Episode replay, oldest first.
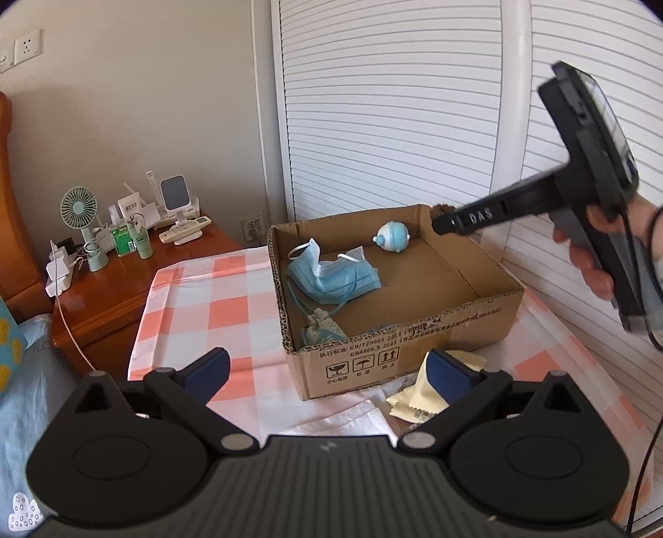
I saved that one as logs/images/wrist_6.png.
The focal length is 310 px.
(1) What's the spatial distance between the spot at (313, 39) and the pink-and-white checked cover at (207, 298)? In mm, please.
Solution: Around 739 mm.
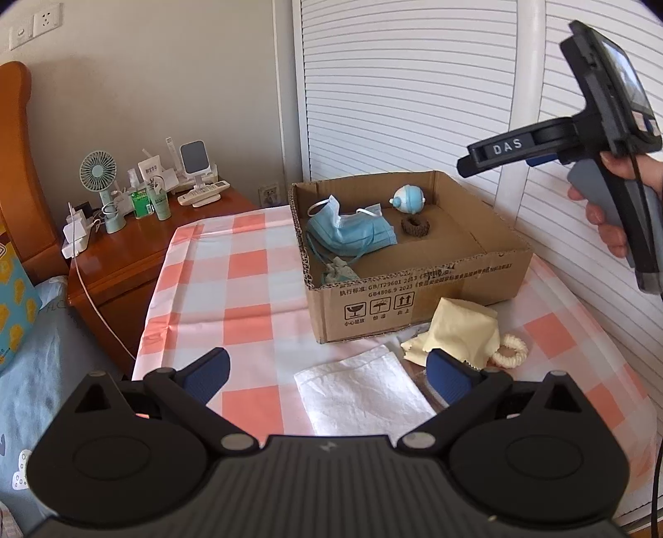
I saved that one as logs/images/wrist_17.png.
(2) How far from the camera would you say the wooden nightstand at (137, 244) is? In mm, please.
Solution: Around 588 mm.
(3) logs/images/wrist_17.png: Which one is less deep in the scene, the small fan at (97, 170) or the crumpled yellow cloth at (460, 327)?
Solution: The crumpled yellow cloth.
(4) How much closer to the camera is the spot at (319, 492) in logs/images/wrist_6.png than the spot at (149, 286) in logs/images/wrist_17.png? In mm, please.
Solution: 526 mm.
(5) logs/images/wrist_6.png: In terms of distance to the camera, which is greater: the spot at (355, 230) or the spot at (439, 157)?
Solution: The spot at (439, 157).
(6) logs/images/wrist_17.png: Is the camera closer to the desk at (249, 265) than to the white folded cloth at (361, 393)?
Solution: No.
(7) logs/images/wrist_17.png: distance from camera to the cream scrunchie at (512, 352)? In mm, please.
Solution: Around 280 mm.
